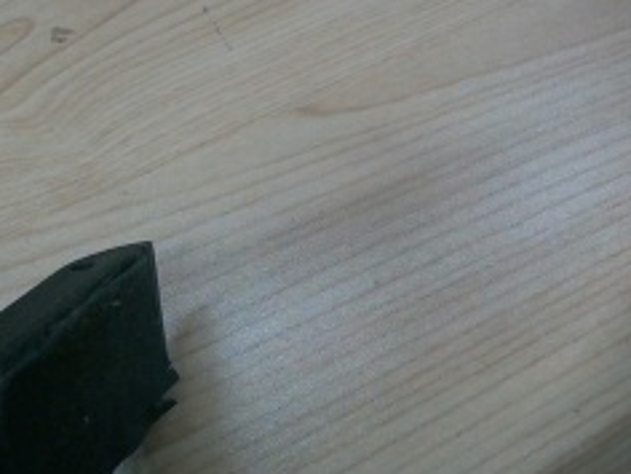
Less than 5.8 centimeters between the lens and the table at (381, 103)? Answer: Nope
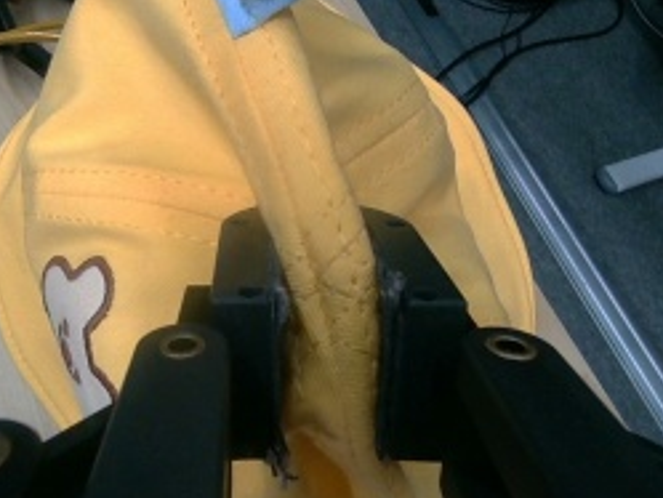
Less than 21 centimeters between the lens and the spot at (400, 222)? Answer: Yep
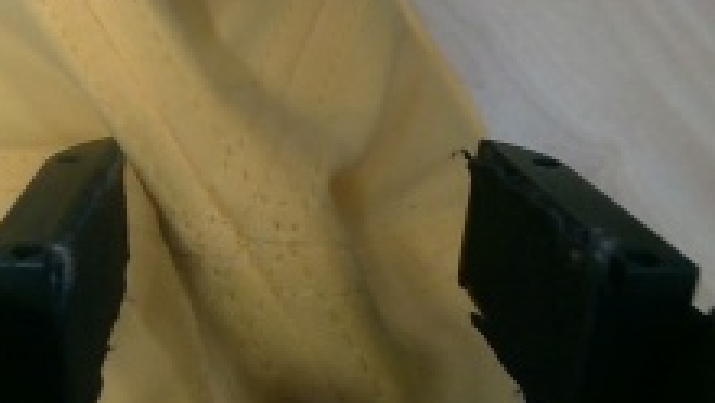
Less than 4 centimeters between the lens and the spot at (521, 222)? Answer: Nope
